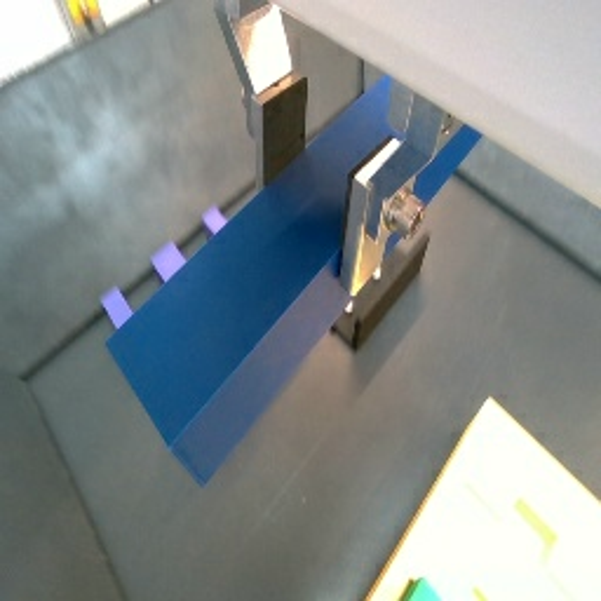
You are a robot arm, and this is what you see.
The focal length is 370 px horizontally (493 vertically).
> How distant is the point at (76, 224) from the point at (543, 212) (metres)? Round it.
0.56 m
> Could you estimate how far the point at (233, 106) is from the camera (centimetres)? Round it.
49 cm
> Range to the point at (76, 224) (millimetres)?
408 mm
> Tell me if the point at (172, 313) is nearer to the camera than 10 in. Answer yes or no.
yes
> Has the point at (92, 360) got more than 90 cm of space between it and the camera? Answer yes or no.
no
